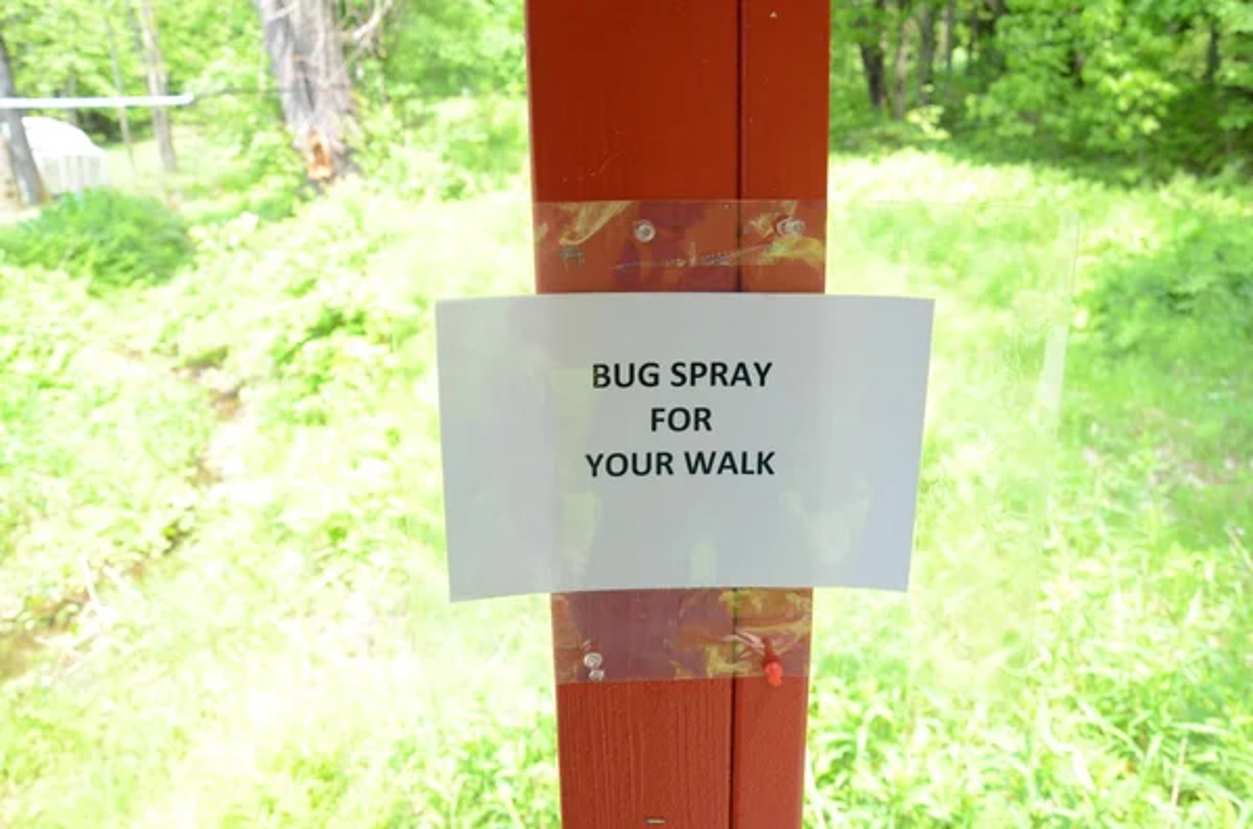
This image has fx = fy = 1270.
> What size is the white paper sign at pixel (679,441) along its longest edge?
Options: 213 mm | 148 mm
213 mm
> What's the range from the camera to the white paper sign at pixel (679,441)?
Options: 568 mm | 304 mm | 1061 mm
568 mm
